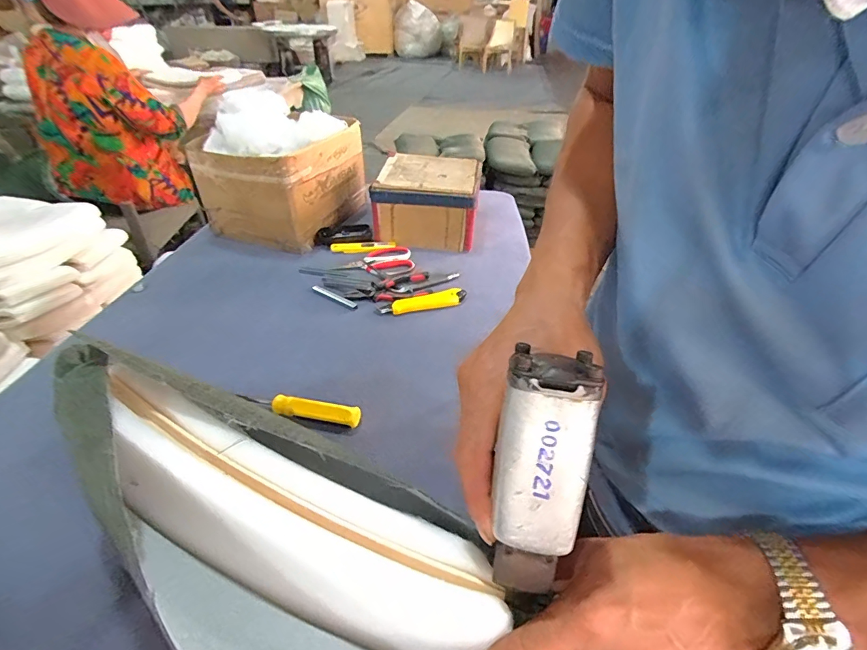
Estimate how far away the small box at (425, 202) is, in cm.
95.0
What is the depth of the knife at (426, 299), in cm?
74.7
